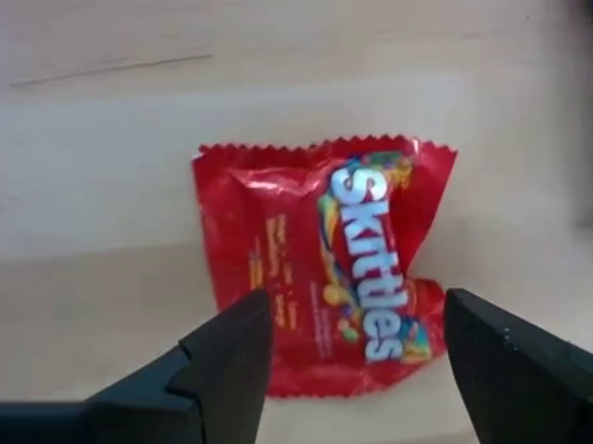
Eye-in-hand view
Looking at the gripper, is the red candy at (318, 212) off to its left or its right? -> left
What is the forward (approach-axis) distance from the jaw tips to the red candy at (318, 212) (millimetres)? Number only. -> 23
